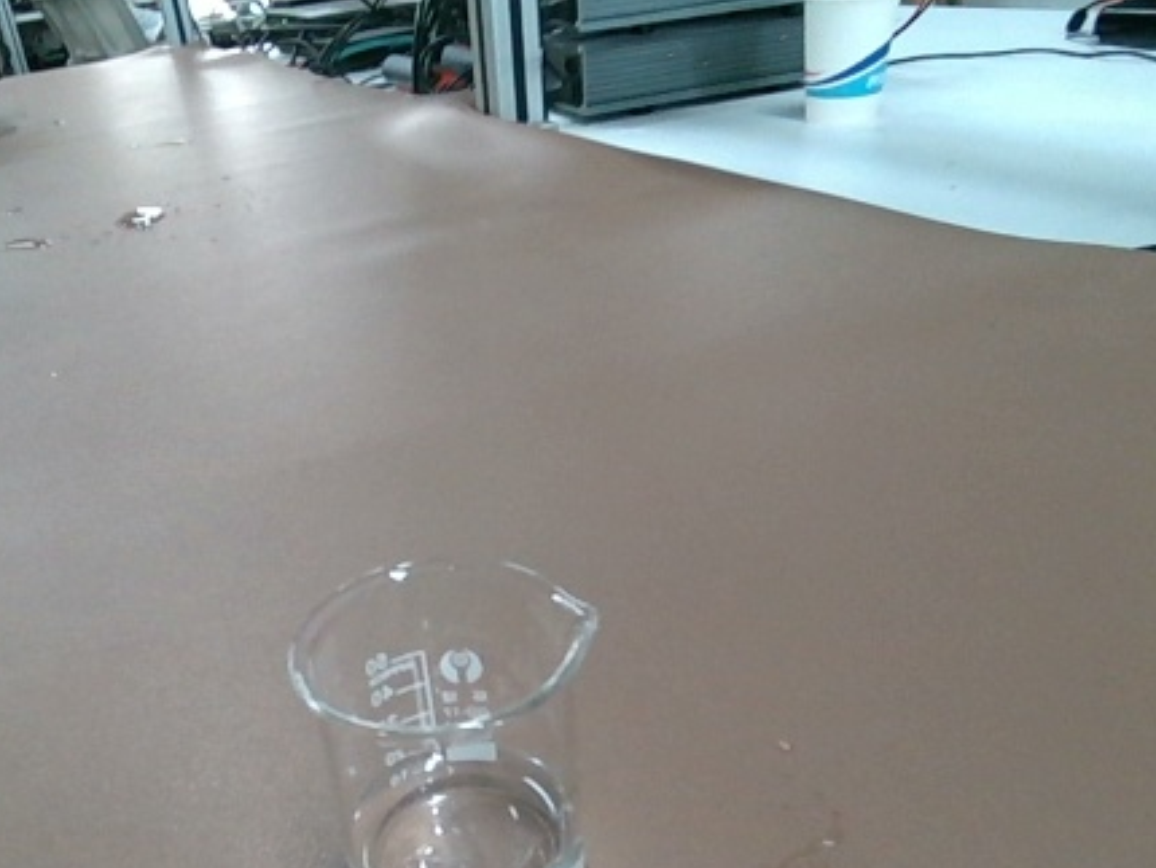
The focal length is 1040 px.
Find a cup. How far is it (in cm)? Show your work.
Pixel: (850, 20)
Edges: (805, 53), (888, 53)
Apparent span = 888 − 805 = 83 px
True span ≈ 5.7 cm
Distance = focal length × true span ÷ apparent span = 1040 × 5.7 ÷ 83 = 71.4 cm
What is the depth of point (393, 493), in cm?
33.9
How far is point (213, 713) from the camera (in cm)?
25.4
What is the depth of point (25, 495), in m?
0.367
